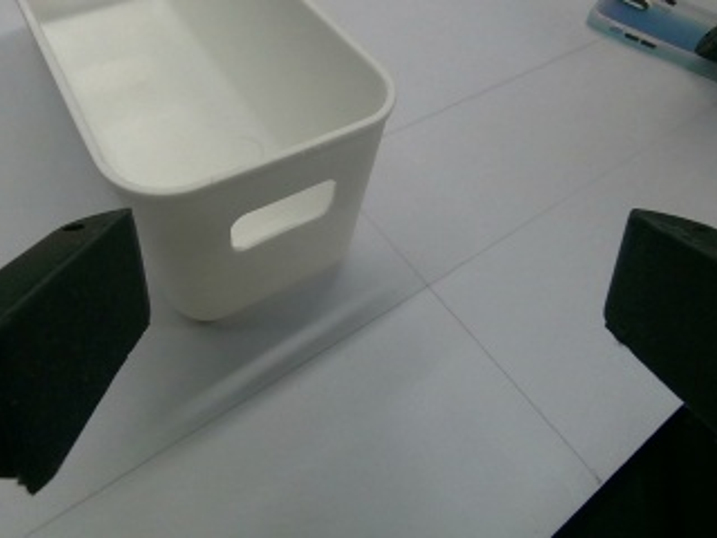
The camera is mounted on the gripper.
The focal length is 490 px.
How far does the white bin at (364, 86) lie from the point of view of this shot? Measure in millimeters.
It's 177 mm away.
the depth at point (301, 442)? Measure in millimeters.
Somewhere near 188 mm.
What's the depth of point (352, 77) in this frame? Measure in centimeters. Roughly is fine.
Looks like 18 cm.
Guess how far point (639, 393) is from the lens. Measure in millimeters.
Somewhere near 218 mm.
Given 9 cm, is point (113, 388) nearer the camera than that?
No.
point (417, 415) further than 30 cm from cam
No.
